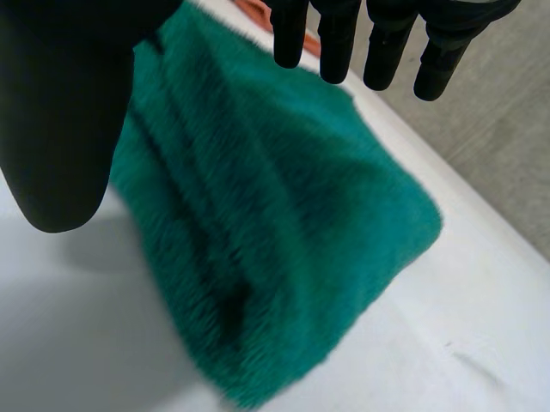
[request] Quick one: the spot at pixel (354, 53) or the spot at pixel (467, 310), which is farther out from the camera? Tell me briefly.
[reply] the spot at pixel (354, 53)
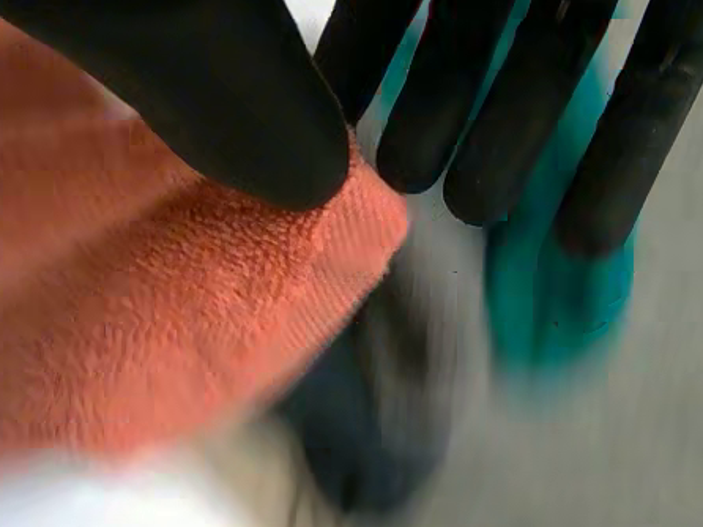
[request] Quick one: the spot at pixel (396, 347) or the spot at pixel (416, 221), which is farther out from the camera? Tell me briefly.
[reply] the spot at pixel (396, 347)
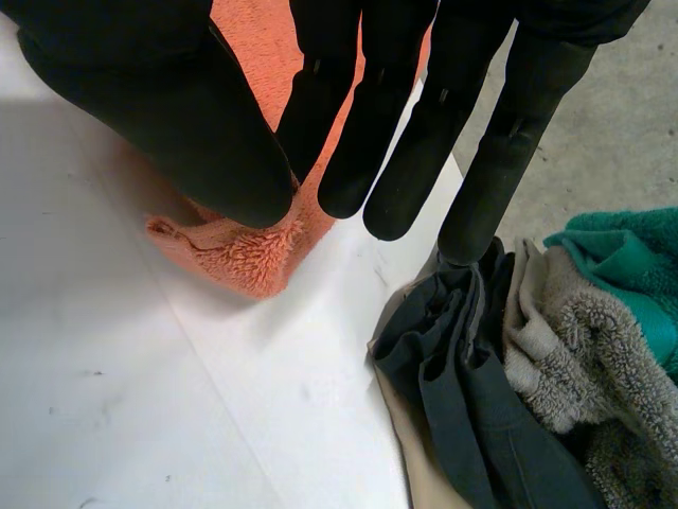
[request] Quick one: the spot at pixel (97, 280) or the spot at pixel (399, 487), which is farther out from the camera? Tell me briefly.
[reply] the spot at pixel (399, 487)
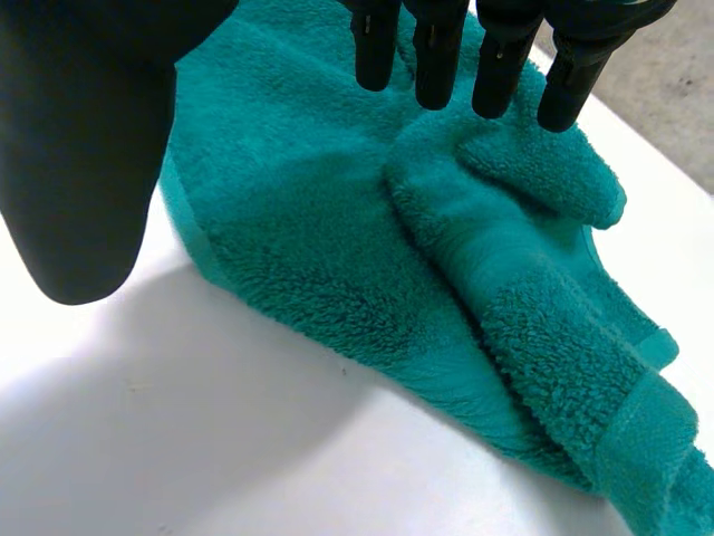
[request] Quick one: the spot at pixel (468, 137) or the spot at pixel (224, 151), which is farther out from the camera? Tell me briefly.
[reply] the spot at pixel (468, 137)
